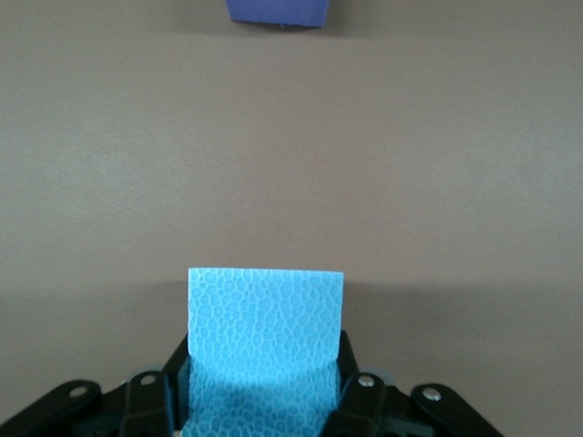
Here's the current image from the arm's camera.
[request] Find the distance between pixel (499, 28) and the blue block at (265, 342). [cm]
[reply] 24.1
[request] Find the distance between pixel (335, 180) and pixel (499, 336). [cm]
[reply] 13.9
[request] Find the distance between pixel (178, 248) and pixel (99, 371). [cm]
[reply] 8.5
[request] Find the distance between pixel (232, 130) and pixel (459, 183). [cm]
[reply] 14.4
[request] From where this photo was taken, how far away is the blue block at (265, 342), in cm?
[reply] 13.5
[request] What's the distance from my viewpoint to pixel (232, 130), in cm?
[reply] 21.7
[request] depth of pixel (178, 248)
[cm]
[reply] 21.2
